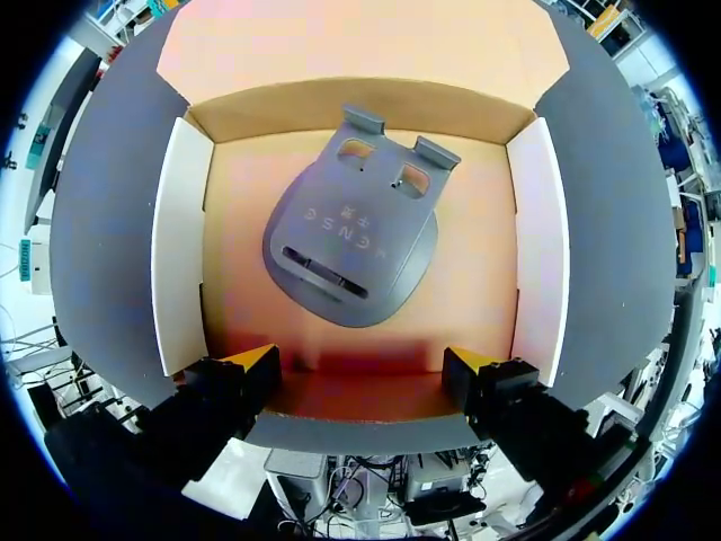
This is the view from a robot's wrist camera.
The distance from the camera to the phone stand at pixel x=352, y=241 is 0.09m.
Between pixel x=468, y=411 and the box at pixel x=181, y=249, the nearer to the camera turns out to be pixel x=468, y=411.
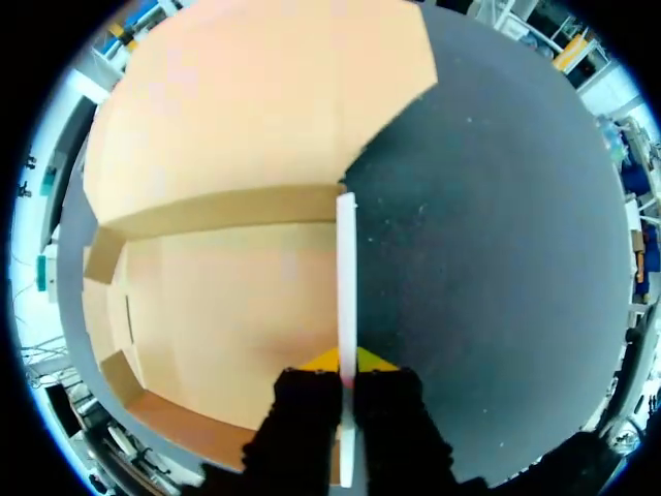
The distance from the camera to the box floor at pixel x=238, y=311 is 0.11m.
Between the upright side wall at pixel x=345, y=268 and pixel x=479, y=422, the nearer to the camera turns out to be the upright side wall at pixel x=345, y=268.
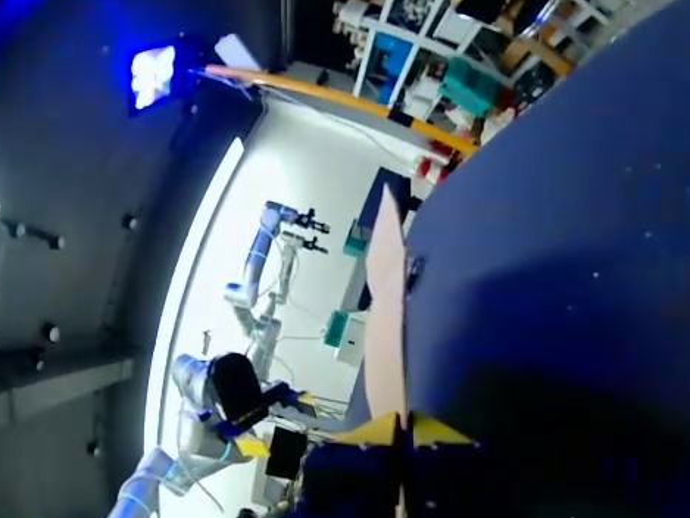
The distance from the camera to pixel x=462, y=384 is 0.27m.
Between pixel x=525, y=333 and pixel x=206, y=517, the nearer to the camera turns out to be pixel x=525, y=333.
